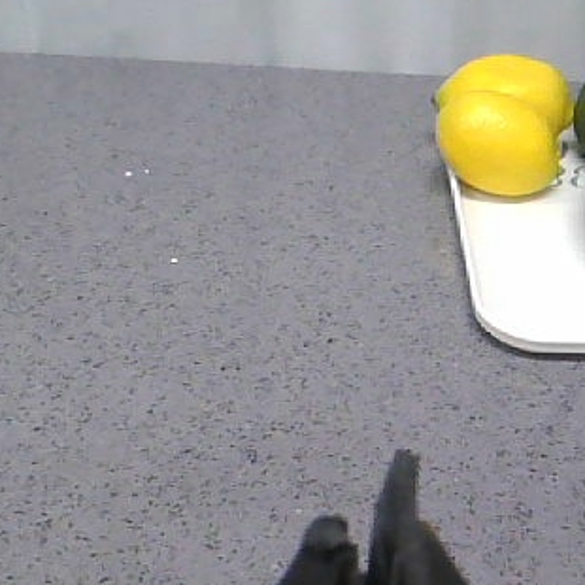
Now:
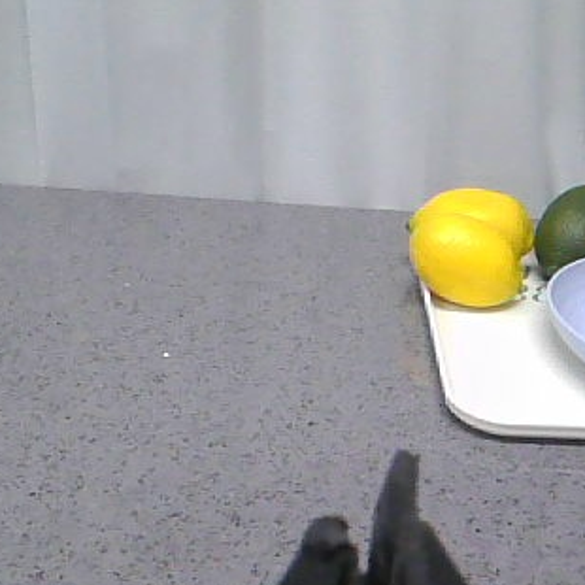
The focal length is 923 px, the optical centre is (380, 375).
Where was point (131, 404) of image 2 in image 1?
[137, 320]
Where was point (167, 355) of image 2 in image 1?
[174, 261]
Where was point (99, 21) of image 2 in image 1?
out of view
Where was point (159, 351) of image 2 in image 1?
[166, 256]
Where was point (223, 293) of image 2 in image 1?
[233, 182]
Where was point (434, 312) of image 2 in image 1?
[463, 204]
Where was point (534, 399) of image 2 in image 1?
[570, 306]
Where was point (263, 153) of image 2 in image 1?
[272, 12]
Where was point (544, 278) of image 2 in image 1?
[583, 158]
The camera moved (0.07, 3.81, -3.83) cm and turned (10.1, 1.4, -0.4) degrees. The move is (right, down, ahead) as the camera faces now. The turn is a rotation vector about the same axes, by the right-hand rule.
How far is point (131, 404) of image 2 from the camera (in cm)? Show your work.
Match in image 1: (137, 320)
Lens distortion: small
Corrected for the turn = (137, 320) rotated by (-10.1, -1.4, 0.4) degrees = (111, 482)
Shift in y = 482 - 404 = 78 px
Pixels from centre = 482 - 375 = 107 px
Depth = (focal length × move down - pixels from centre × move ahead) / shift = (923 × 3.81 - 107 × (-3.83)) / 78 = (3516.63 - (-409.81)) / 78 = 3926.44 / 78 = 50.3 cm
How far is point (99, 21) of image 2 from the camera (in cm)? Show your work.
Match in image 1: out of view, so can't triangulate
Depth by eye ≈ 71.9 cm
